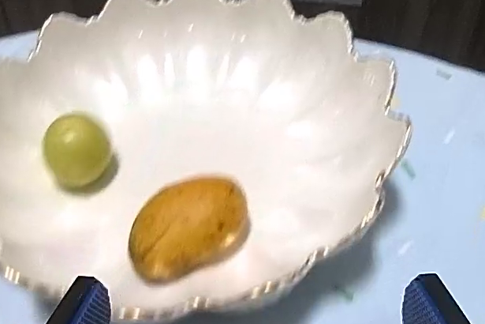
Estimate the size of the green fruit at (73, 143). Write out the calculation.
Real size ≈ 4.8 cm
Edges: (58, 117), (95, 181)
Size in the image = √((95 − 58)² + (181 − 117)²) = 74 px
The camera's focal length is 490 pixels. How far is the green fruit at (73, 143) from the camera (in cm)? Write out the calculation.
Distance from the camera = focal length × real size ÷ size in the image = 490 × 4.8 ÷ 74 = 31.8 cm
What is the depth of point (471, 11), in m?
0.644
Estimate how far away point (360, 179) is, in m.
0.278
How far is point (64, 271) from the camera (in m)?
0.259
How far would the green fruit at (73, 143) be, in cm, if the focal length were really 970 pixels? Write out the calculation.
Distance from the camera = focal length × real size ÷ size in the image = 970 × 4.8 ÷ 74 = 62.9 cm
